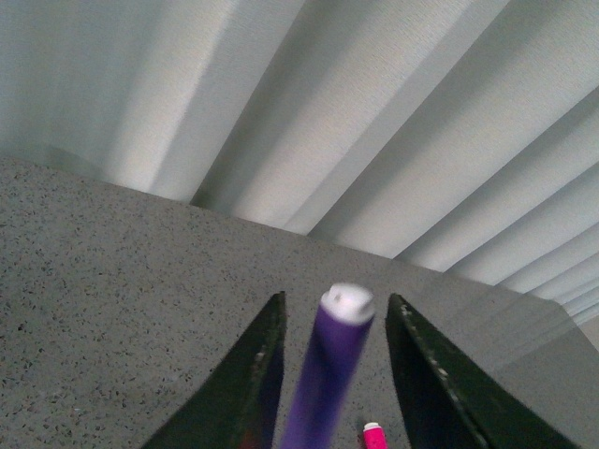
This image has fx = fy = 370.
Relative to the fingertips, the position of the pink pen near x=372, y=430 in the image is lower.
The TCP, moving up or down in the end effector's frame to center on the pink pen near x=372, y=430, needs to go 22.0 cm down.
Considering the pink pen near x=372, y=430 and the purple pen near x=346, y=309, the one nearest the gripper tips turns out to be the purple pen.
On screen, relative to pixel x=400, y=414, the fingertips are higher.
